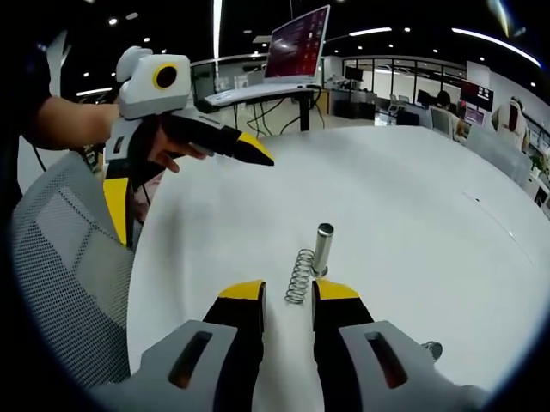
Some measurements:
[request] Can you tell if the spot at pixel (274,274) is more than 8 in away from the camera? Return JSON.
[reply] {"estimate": false}
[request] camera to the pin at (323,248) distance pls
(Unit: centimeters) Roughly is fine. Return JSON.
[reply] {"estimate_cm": 13}
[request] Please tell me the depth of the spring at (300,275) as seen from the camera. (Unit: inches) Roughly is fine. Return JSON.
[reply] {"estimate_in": 6}
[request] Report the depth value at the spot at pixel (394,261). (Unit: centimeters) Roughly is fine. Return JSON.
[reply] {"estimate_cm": 16}
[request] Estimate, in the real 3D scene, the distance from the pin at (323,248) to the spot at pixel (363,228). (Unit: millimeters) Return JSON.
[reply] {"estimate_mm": 92}
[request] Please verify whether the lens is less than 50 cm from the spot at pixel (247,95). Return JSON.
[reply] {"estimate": true}
